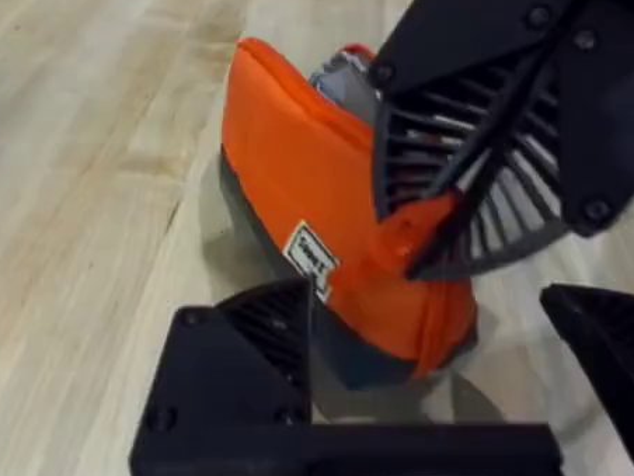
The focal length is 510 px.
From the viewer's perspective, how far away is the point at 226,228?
331 millimetres

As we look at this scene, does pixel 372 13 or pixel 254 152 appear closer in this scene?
pixel 254 152

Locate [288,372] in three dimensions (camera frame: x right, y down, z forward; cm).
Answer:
(-0.8, 3.8, 14.3)

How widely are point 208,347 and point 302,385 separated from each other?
1.21 inches

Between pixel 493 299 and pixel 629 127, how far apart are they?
0.673 feet

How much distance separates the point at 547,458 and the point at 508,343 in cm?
22.0

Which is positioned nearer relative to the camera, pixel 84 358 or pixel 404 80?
pixel 404 80

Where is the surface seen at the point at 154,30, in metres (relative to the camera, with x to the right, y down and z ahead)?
(-0.147, -0.188, 0.466)

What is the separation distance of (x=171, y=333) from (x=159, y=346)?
0.420 feet

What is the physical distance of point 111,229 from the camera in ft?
1.043

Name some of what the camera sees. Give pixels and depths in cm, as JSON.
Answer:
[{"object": "bag", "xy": [312, 197], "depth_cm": 24.4}]

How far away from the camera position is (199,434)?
0.395 ft

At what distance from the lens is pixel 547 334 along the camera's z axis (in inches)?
12.44

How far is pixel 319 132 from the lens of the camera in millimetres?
238

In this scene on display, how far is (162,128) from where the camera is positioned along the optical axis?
383mm

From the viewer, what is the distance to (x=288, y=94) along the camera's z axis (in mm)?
256

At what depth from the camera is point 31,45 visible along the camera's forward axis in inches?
16.67

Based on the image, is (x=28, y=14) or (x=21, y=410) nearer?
(x=21, y=410)
